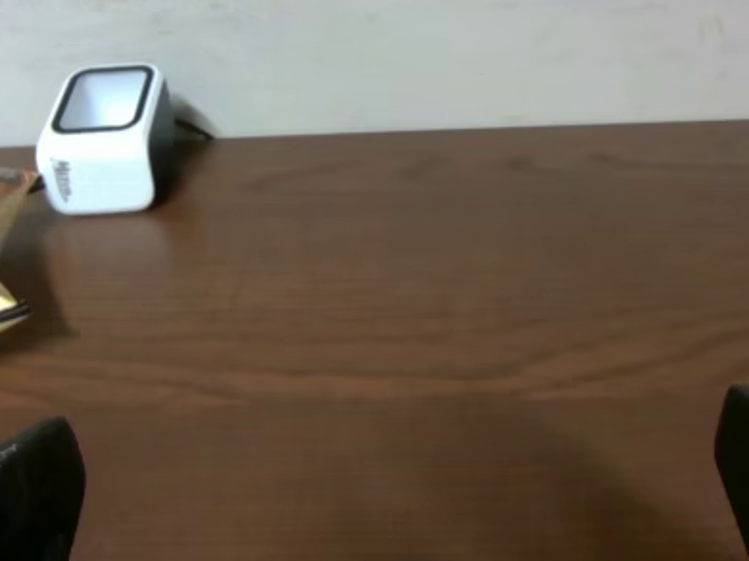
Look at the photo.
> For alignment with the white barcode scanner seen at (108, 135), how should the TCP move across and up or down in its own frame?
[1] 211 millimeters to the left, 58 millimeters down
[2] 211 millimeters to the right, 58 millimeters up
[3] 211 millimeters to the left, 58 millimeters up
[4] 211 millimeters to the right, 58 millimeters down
1
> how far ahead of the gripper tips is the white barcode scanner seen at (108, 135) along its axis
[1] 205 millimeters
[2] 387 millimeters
2
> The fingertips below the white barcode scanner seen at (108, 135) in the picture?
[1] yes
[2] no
1
